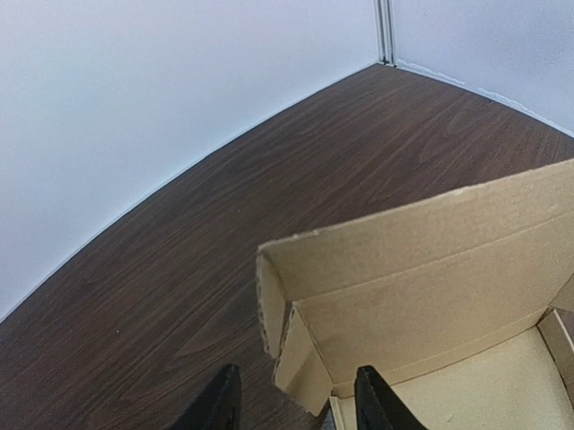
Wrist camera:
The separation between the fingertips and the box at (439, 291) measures 6.5cm.
